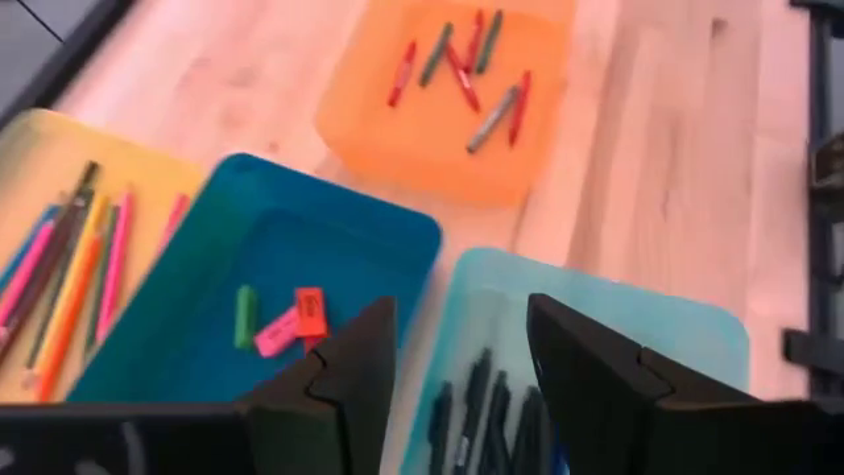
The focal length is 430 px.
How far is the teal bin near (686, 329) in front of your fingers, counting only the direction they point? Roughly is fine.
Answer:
19 centimeters.
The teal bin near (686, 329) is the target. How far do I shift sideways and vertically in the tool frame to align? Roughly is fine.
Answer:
19 centimeters to the right, 12 centimeters down.
